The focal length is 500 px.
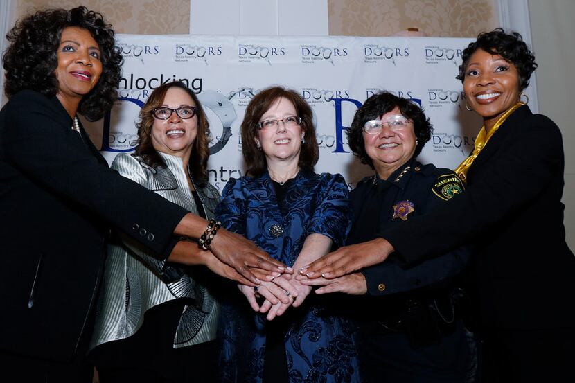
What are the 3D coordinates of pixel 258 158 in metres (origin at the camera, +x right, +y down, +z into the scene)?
(-0.13, -0.15, 2.18)

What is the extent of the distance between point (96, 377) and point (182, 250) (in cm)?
218

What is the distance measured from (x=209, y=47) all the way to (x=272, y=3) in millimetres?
777

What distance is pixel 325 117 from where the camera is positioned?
3.17m

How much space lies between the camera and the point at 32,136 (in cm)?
156

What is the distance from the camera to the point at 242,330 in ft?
5.92

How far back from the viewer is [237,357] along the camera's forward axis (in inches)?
69.7

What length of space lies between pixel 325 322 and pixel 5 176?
3.79ft

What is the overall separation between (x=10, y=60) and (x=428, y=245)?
1646 mm

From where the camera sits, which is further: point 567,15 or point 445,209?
point 567,15

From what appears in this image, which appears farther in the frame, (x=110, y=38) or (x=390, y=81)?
(x=390, y=81)

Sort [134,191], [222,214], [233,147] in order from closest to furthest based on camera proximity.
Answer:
[134,191] < [222,214] < [233,147]

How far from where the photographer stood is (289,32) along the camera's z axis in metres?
3.65

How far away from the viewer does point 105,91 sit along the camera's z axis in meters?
2.15

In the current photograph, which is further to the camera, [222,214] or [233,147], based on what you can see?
[233,147]

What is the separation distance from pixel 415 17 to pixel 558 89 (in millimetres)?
1179

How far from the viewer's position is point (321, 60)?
3.22 metres

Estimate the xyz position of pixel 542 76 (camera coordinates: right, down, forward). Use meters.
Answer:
(1.79, -0.81, 3.51)

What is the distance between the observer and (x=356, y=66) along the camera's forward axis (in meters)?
3.22

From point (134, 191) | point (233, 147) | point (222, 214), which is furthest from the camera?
point (233, 147)

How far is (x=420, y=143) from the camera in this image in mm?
2234

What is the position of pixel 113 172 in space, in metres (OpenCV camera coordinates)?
(-0.56, -0.06, 1.61)

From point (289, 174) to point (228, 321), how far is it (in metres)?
0.63
